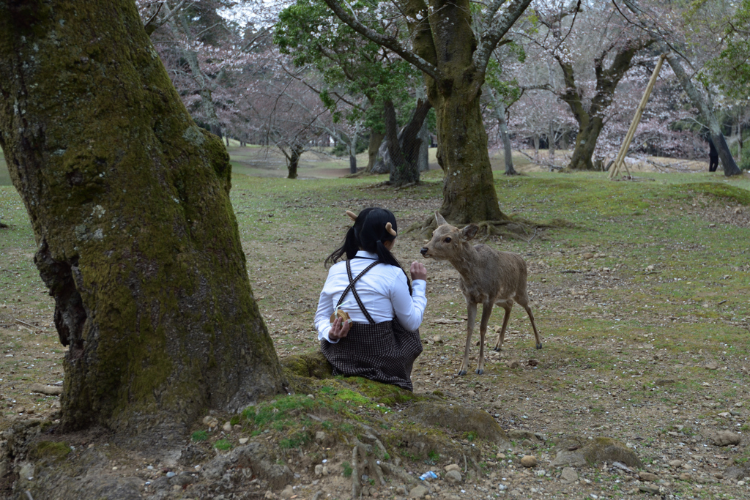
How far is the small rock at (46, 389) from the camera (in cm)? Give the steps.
Edges: (30, 387), (62, 391)
Actual span: about 24.4 cm
Span in pixels = sqrt((62 - 30)^2 + (391 - 387)^2) = 32 px
Focal length: about 620 px
Distance from the camera = focal length * actual span / span in pixels = 620 * 24.4 / 32 = 472.8 cm
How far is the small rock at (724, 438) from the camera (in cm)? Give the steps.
Edges: (712, 439), (740, 436)
Actual span: about 19.0 cm
Span in pixels = sqrt((740 - 712)^2 + (439 - 436)^2) = 28 px
Distance from the camera = focal length * actual span / span in pixels = 620 * 19.0 / 28 = 420.7 cm
